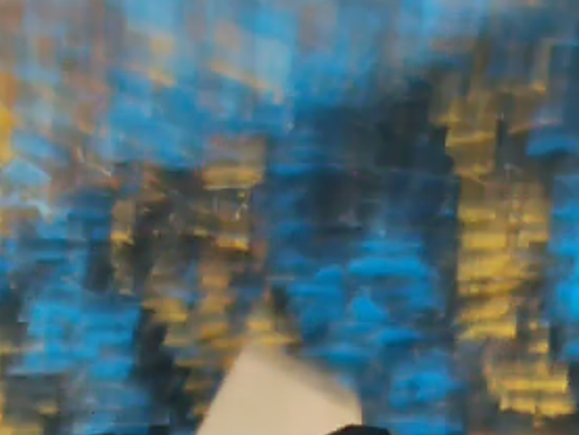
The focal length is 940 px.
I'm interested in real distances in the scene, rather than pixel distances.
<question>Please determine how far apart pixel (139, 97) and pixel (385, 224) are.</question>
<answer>It comes to 13.9 cm.</answer>
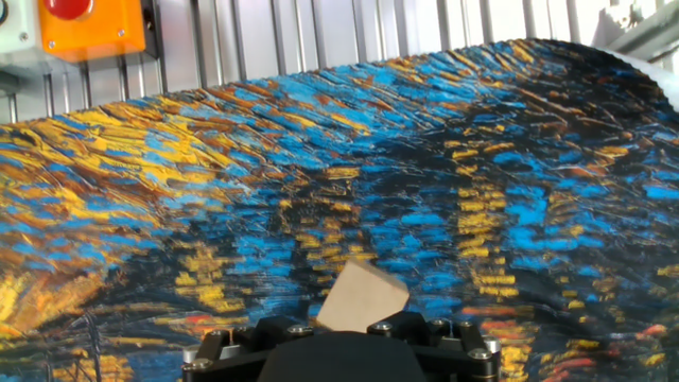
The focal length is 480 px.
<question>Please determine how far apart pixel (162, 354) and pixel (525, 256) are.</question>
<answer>It comes to 36.5 cm.</answer>
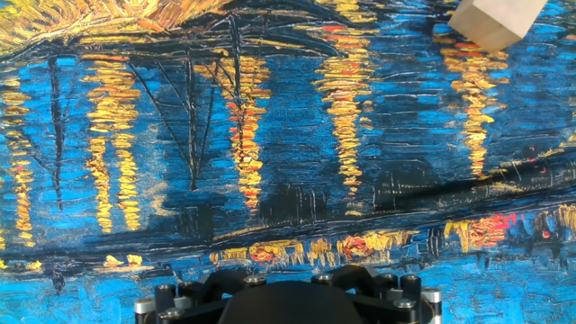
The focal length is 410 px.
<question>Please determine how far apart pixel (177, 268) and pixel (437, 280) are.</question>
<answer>It comes to 28.6 cm.</answer>
